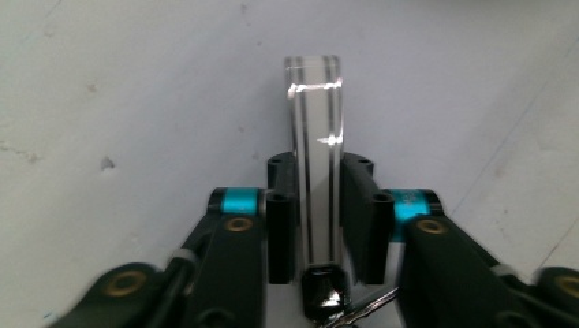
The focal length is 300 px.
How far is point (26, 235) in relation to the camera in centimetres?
11.4

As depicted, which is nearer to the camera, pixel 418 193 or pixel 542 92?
pixel 418 193

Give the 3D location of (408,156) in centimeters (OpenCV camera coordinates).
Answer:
(4.5, -0.3, 11.2)

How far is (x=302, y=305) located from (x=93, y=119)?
10.7cm

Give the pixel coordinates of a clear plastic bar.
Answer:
(314, 116)

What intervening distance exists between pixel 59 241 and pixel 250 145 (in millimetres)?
82

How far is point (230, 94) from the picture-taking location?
0.118 meters

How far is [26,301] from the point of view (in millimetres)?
111

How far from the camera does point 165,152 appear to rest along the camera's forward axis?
0.116 metres

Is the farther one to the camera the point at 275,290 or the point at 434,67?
the point at 434,67

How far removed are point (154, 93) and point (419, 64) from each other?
106 millimetres

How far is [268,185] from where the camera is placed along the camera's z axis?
10.1 cm

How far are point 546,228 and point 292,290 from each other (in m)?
0.095

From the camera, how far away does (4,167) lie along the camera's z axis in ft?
0.387

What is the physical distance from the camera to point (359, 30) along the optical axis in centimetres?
11.9

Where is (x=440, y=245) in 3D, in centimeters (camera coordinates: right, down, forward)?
(3.3, 1.8, 6.4)

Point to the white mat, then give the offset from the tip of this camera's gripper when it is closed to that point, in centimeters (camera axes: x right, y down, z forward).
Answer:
(137, 103), offset (-7.1, -3.2, 0.6)

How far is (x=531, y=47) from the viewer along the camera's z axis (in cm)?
11.6

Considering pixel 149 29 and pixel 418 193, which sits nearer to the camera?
pixel 418 193
